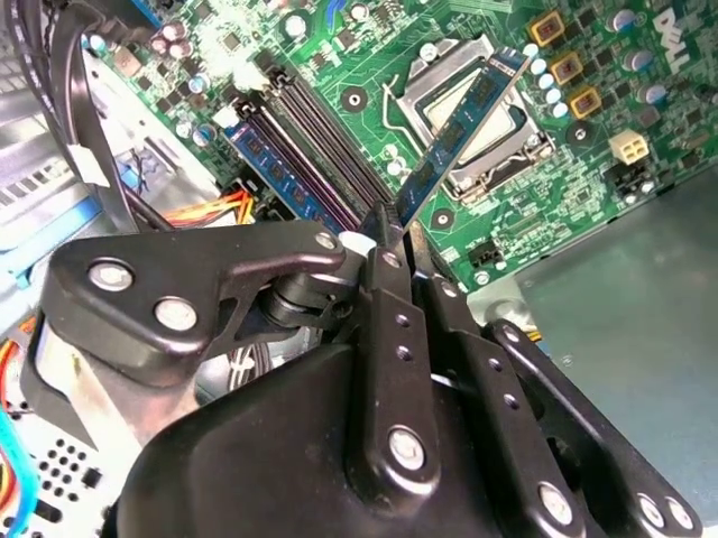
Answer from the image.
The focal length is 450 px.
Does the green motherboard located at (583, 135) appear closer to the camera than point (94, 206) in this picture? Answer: no
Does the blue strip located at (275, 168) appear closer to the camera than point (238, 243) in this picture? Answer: no
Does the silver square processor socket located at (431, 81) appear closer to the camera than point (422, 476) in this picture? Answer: no
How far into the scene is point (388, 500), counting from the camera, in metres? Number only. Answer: 0.061
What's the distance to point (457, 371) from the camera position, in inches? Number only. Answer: 3.8
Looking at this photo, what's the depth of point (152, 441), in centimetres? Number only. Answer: 6.1
